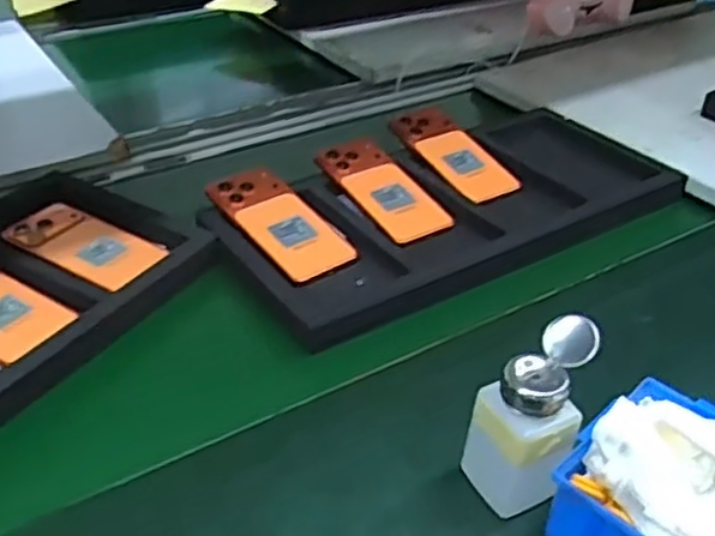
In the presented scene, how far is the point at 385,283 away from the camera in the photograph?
69.2 centimetres

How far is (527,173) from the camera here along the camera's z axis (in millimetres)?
863

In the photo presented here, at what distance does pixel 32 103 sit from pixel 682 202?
772 mm

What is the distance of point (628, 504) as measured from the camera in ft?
1.47

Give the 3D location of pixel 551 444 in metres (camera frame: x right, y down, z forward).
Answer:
(0.118, 0.108, 0.483)

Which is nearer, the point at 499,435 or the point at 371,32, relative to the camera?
the point at 499,435

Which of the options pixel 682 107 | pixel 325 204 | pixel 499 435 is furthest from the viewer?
pixel 682 107

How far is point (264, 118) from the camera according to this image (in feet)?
3.16

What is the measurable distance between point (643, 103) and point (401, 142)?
1.074 ft

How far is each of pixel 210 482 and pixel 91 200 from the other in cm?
37.5

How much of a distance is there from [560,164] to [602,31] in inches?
15.70

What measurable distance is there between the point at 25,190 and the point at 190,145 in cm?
19.7

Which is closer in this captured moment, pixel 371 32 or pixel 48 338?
pixel 48 338

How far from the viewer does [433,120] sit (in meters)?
0.88

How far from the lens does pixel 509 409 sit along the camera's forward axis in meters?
0.48

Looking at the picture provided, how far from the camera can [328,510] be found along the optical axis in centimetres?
50.7

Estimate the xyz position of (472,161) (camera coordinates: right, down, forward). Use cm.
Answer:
(12.3, -11.5, 85.3)

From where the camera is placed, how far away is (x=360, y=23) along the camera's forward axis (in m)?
1.15

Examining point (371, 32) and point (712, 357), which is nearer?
point (712, 357)

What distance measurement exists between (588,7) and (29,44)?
792mm

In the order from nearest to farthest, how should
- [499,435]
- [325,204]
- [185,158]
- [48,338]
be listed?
[499,435] → [48,338] → [325,204] → [185,158]

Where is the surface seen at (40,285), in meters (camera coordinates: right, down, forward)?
(-0.270, 0.015, 0.672)

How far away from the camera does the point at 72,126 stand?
99.9 centimetres
